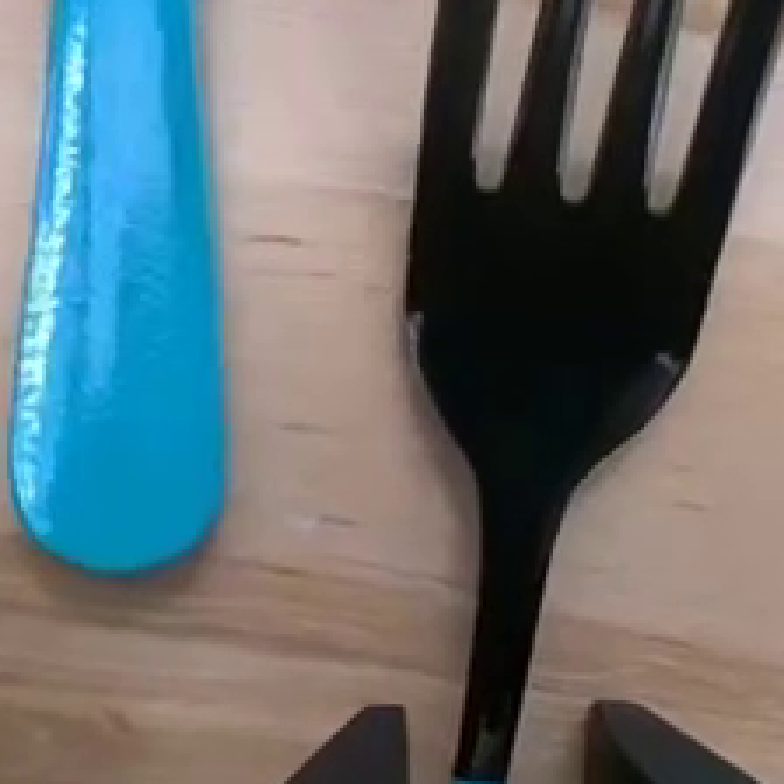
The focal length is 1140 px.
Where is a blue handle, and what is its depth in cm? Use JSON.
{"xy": [120, 351], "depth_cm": 9.7}
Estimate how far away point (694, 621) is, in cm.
10.4
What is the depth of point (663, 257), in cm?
9.3
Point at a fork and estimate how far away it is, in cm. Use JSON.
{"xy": [554, 285], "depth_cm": 9.5}
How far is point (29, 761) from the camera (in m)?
0.115
